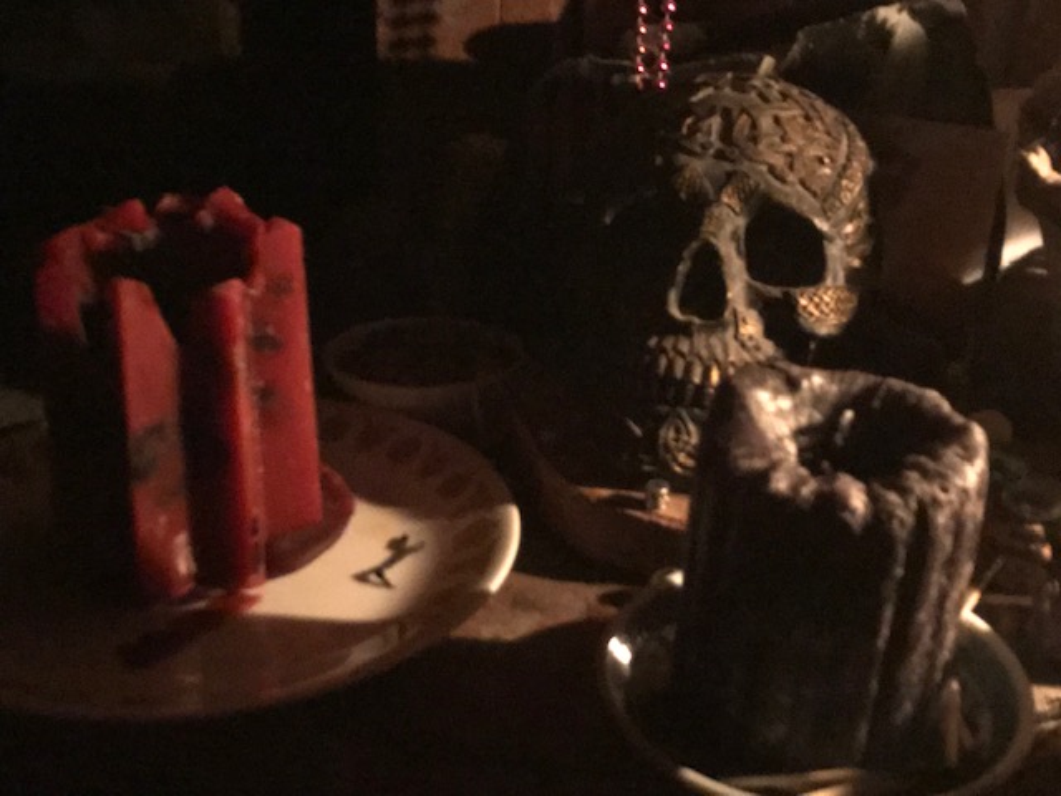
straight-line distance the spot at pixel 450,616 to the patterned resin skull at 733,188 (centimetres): 16.2
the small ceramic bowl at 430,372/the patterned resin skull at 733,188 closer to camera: patterned resin skull
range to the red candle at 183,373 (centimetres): 54.6
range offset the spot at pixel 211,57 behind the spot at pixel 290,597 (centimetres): 16.9
